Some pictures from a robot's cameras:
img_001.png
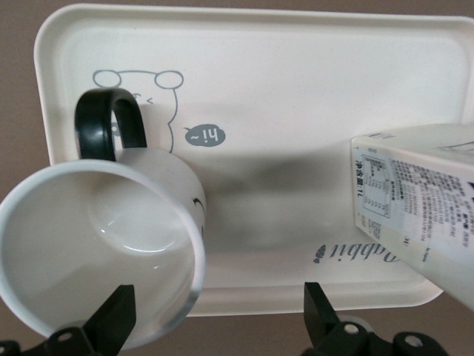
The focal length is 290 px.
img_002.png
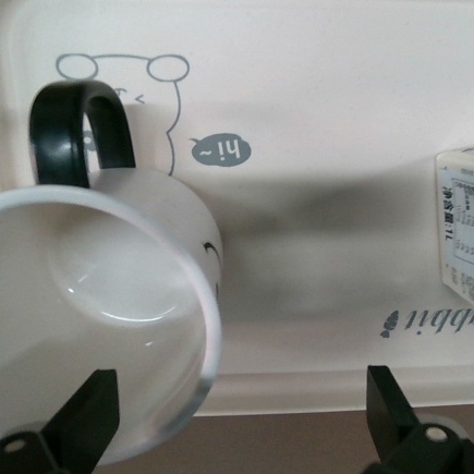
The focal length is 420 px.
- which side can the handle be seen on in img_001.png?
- Left
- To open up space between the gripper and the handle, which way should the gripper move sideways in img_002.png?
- Right
